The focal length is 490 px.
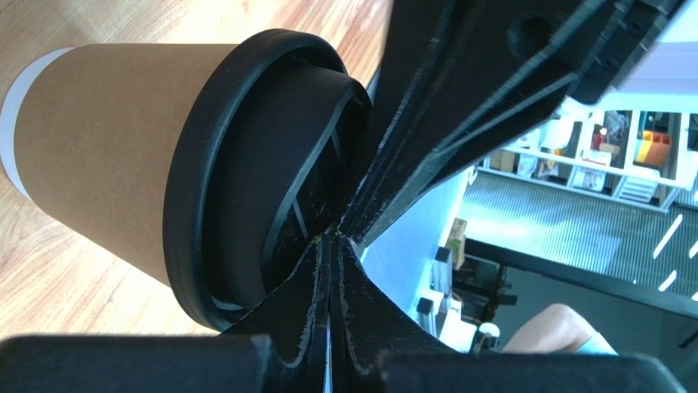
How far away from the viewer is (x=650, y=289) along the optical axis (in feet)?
12.985

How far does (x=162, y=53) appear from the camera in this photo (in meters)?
0.134

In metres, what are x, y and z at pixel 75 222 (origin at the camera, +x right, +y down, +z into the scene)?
(-0.081, 0.008, 0.142)

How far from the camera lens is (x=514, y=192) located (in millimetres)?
4484

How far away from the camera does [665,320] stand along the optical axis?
12.696ft

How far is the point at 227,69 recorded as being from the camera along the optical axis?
0.113m

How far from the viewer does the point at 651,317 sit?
3.908m

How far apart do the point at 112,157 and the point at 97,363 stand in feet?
0.337

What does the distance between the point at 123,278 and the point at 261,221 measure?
13.8 cm

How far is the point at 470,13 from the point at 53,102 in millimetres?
118

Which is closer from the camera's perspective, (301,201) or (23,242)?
(301,201)

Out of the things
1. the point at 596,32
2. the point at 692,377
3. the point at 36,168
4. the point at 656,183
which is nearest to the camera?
the point at 596,32

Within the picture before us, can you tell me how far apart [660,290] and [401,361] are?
15.393ft

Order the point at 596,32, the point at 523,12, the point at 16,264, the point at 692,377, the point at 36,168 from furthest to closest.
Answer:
1. the point at 692,377
2. the point at 16,264
3. the point at 36,168
4. the point at 596,32
5. the point at 523,12

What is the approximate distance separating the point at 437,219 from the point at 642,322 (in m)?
3.851

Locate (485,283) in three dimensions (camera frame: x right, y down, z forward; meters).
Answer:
(1.188, 0.756, 4.338)

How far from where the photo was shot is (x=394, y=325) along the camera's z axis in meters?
0.083

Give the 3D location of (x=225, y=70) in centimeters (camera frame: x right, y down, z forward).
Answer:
(-2.9, -2.9, 11.3)

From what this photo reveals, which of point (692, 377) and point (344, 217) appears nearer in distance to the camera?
point (344, 217)

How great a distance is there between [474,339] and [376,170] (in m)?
1.034

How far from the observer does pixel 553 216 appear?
4.357 metres

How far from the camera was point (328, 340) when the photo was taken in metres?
0.082

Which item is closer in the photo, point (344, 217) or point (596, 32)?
point (596, 32)
